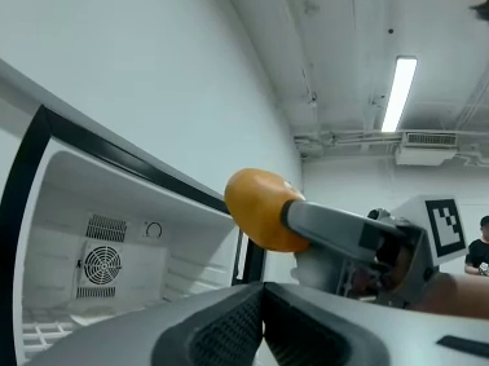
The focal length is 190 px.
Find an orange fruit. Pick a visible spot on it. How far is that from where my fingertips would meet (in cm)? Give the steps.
Where the fingertips would meet: pixel (272, 274), depth ~ 11.0 cm
Orange fruit: pixel (260, 211), depth ~ 15.2 cm
Forward = object depth - fingertip depth = 15.2 - 11.0 = 4.2 cm
Right of the fingertips ~ -0.7 cm
Down from the fingertips ~ -3.2 cm
Straight-line distance = sqrt(forward**2 + right**2 + down**2) = sqrt(4.2**2 + (-0.7)**2 + (-3.2)**2) = 5.3 cm
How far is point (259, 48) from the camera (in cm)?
201.9
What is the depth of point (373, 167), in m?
3.545
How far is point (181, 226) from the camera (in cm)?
48.9
